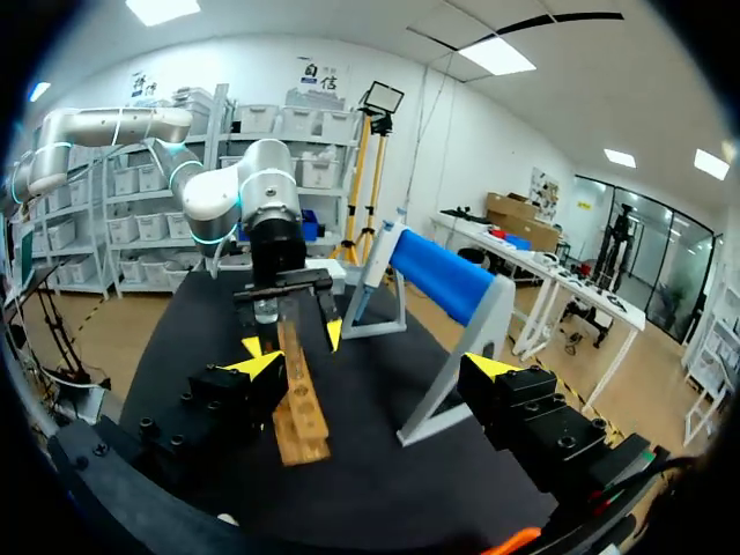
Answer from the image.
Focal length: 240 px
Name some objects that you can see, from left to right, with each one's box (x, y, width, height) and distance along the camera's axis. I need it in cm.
white storage bin: [164, 261, 26, 32], 144.3 cm
white storage bin: [165, 213, 26, 26], 148.4 cm
white storage bin: [236, 105, 42, 28], 138.4 cm
white storage bin: [282, 106, 35, 32], 155.7 cm
white storage bin: [301, 160, 38, 28], 172.6 cm
white storage bin: [321, 111, 33, 31], 166.6 cm
blue roll: [391, 230, 103, 95], 28.7 cm
white table: [431, 214, 214, 195], 159.7 cm
cardboard box: [487, 193, 49, 27], 292.8 cm
cardboard box: [488, 210, 72, 42], 270.8 cm

